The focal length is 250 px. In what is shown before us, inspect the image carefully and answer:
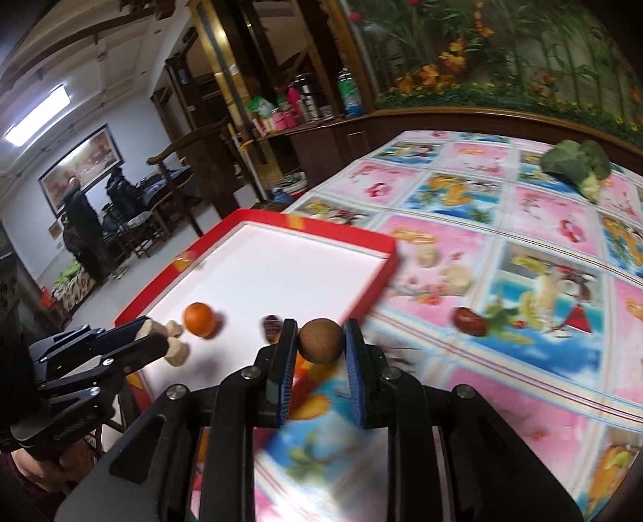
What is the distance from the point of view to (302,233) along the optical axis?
29.9cm

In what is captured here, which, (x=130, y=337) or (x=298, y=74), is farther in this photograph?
(x=298, y=74)

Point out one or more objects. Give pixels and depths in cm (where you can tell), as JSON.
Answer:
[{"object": "brown round fruit", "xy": [320, 341], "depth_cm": 10.8}, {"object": "table", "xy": [534, 386]}]

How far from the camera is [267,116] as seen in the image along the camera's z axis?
5.348 ft

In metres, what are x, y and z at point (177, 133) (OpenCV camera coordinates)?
(-2.621, -2.451, 3.568)

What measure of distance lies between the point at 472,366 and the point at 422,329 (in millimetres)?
49

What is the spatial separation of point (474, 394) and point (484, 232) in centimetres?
21.8

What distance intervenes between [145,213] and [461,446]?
3.619 m

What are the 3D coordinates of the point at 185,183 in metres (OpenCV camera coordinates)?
(-1.989, -1.219, 3.186)

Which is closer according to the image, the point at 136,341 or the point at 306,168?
the point at 136,341

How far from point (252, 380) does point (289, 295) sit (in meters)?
0.161

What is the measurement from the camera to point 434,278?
203 millimetres

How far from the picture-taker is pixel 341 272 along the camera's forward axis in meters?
0.237

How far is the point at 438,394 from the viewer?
0.223ft

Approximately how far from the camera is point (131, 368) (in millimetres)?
118

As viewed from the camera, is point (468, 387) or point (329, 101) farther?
point (329, 101)

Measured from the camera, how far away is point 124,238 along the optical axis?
2.802 meters

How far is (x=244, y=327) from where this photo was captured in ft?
0.711
